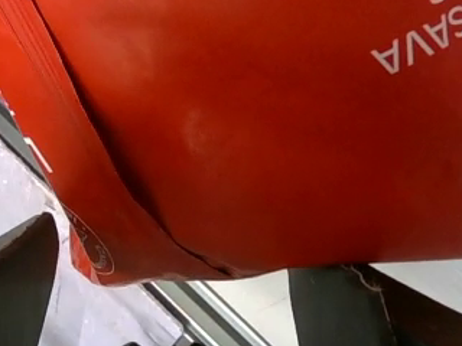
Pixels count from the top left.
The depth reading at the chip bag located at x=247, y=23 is 0.087 m.
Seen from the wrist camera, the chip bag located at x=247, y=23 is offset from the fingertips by 0.014 m right.
